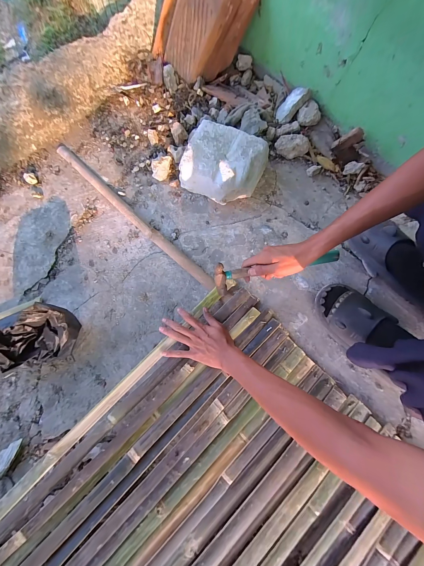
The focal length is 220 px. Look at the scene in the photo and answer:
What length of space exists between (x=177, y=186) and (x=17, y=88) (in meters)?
0.681

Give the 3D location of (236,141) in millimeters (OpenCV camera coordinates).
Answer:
(74, -419, 649)

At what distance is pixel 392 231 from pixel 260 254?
0.371m

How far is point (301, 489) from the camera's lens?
45.5 cm

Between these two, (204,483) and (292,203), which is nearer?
(204,483)

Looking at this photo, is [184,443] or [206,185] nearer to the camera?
[184,443]

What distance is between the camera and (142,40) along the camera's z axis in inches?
33.13

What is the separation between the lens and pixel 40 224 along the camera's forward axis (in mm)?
709

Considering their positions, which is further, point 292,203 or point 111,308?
point 292,203

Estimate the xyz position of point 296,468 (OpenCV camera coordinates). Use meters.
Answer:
(0.181, 0.395, 0.467)

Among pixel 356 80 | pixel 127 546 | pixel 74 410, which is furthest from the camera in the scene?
pixel 356 80

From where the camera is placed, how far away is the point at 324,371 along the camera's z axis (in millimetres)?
525

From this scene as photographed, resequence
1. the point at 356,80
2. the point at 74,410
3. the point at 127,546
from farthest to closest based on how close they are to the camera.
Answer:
the point at 356,80 > the point at 74,410 > the point at 127,546

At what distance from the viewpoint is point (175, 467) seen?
46.0 cm

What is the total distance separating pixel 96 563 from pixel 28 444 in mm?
290

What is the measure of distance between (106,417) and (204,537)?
1.009ft

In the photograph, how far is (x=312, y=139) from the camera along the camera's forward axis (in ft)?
2.406

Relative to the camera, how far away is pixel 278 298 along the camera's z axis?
60.3 centimetres

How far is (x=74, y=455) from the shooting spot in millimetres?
465

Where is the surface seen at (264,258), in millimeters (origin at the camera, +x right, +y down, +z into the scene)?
(112, -53, 464)

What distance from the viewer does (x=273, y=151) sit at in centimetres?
74.6

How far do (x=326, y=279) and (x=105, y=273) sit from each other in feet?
2.106

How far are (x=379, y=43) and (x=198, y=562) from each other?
3.947ft
